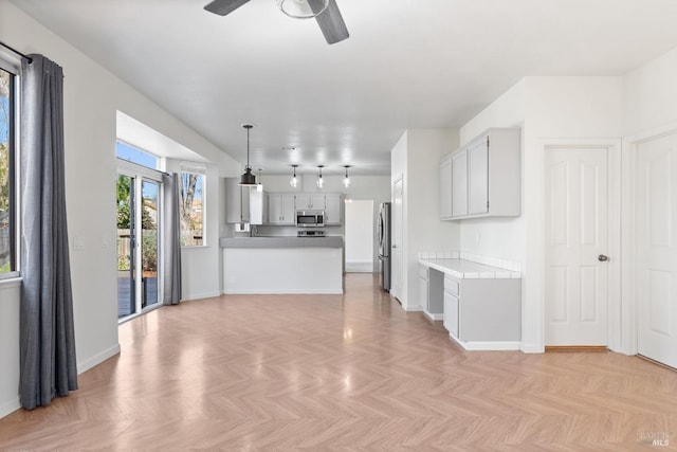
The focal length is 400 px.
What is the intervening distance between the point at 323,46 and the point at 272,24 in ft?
1.57

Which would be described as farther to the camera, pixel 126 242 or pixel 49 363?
pixel 126 242

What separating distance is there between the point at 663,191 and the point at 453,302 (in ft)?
6.91

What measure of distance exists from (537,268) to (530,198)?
679mm

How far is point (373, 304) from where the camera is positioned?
6.48 meters

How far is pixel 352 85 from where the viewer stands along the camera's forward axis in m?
4.09

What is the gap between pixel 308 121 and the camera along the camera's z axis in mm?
5418

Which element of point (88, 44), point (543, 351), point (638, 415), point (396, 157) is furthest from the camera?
point (396, 157)

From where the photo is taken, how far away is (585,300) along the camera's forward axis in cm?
399

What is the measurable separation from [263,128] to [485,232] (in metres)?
3.35

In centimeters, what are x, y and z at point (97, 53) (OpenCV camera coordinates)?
(-201, -144, 338)

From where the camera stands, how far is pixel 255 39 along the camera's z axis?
312cm

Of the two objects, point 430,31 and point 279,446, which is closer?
point 279,446

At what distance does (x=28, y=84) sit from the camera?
105 inches

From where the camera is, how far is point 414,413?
2.63 m

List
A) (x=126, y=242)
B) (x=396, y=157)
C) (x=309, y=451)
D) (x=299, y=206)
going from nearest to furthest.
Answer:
1. (x=309, y=451)
2. (x=126, y=242)
3. (x=396, y=157)
4. (x=299, y=206)

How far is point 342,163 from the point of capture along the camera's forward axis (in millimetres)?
8703

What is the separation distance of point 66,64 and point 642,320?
547 cm

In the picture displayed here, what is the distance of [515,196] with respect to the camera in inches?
160

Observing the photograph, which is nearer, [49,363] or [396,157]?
[49,363]

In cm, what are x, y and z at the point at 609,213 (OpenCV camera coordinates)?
(265, -12, 395)

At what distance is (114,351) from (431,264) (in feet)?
11.9

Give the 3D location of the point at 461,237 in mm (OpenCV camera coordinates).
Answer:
(1774, 168, 5828)
